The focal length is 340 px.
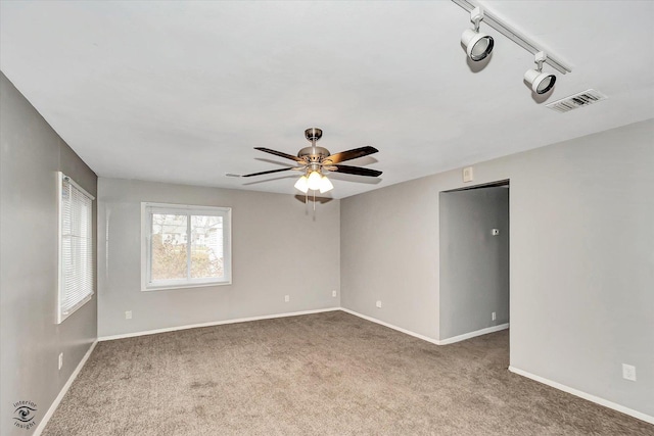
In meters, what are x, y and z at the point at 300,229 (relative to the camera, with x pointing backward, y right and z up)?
(-6.59, -0.51, -0.22)

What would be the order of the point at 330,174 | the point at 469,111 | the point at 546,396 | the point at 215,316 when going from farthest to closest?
the point at 215,316, the point at 330,174, the point at 546,396, the point at 469,111

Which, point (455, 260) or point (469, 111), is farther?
point (455, 260)

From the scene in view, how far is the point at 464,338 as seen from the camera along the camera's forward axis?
485 cm

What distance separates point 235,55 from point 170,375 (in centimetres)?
333

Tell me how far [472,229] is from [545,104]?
283cm

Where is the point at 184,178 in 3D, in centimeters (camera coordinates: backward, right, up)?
(-505, -213, 60)

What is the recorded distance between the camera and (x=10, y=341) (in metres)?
2.08

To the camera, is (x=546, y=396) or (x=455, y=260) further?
(x=455, y=260)

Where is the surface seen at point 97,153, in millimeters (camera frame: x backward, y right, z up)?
(-3732, -2538, 712)

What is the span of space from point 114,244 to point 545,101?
5.53 m

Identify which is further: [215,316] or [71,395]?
[215,316]

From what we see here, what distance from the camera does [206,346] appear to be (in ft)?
14.8

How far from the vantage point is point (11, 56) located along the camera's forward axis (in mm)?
1803

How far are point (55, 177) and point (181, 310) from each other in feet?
10.1

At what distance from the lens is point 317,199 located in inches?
267

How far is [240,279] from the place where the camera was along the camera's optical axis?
19.5ft

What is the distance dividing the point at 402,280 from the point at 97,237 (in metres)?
4.58

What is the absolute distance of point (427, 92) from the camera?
224cm

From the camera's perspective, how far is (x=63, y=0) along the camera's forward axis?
1.38 meters

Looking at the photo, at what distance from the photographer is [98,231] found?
4902mm

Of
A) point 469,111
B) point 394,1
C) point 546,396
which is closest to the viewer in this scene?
point 394,1

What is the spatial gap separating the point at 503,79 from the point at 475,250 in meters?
3.47
